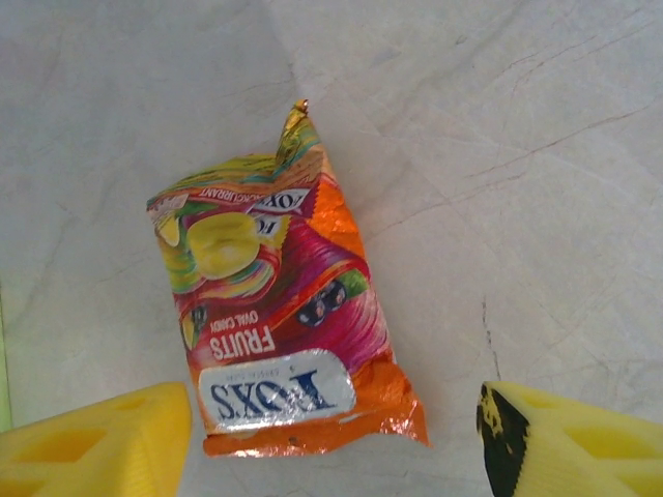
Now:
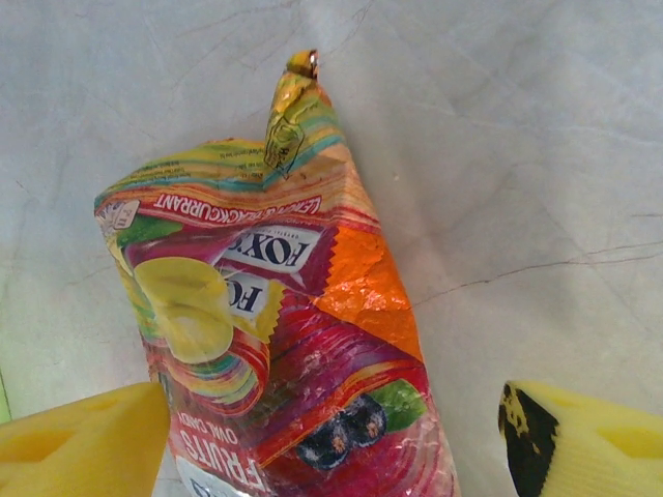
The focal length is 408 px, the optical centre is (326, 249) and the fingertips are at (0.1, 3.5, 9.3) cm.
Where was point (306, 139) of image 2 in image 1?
[301, 142]
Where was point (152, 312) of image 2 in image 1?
[193, 263]
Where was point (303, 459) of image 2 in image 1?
[299, 321]
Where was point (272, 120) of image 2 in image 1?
[283, 134]
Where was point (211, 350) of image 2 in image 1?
[244, 261]
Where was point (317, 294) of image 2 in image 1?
[308, 217]
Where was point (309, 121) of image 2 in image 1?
[304, 133]
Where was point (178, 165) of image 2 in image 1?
[214, 173]
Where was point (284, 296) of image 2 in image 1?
[290, 221]
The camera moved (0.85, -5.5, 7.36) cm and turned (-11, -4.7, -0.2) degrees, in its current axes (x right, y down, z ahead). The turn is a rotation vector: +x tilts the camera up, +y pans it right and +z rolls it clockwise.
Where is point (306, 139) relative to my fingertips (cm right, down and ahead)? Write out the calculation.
In image 1: (301, 142)
Lens distortion: small
With the camera's turn undone = (301, 142) rotated by (11, 4.7, 0.2) degrees = (335, 53)
Disparity in y = 53 - 139 = -86 px
Pixels from centre = 53 - 249 = -196 px
Depth = (focal length × move down - pixels from centre × move ahead) / disparity = (408 × (-5.5) - (-196) × 7.36) / (-86) = (-2244 - (-1442.56)) / (-86) = -801.44 / (-86) = 9.3 cm
Right of the camera = (x - centre x) × depth / focal length = (306 - 326) × 9.3 / 408 = -0.5 cm
Down from the camera = (y - centre y) × depth / focal length = (139 - 249) × 9.3 / 408 = -2.5 cm
Offset = (right, down, depth) - fingertips = (-0.5, -2.5, 9.3) - (0.1, 3.5, 9.3) = (-0.6, -6.0, 0.0) cm
If I closed now, would that point be between the fingertips? no
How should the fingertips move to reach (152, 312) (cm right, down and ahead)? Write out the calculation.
In image 1: (193, 263)
Lens distortion: small
With the camera's turn undone = (193, 263) rotated by (11, 4.7, 0.2) degrees = (228, 184)
Disparity in y = 184 - 312 = -128 px
Pixels from centre = 184 - 249 = -65 px
Depth = (focal length × move down - pixels from centre × move ahead) / disparity = (408 × (-5.5) - (-65) × 7.36) / (-128) = (-2244 - (-478.4)) / (-128) = -1765.6 / (-128) = 13.8 cm
Right of the camera = (x - centre x) × depth / focal length = (152 - 326) × 13.8 / 408 = -5.9 cm
Down from the camera = (y - centre y) × depth / focal length = (312 - 249) × 13.8 / 408 = 2.1 cm
Offset = (right, down, depth) - fingertips = (-5.9, 2.1, 13.8) - (0.1, 3.5, 9.3) = (-6.0, -1.4, 4.5) cm
If I closed now, would that point be between the fingertips? no
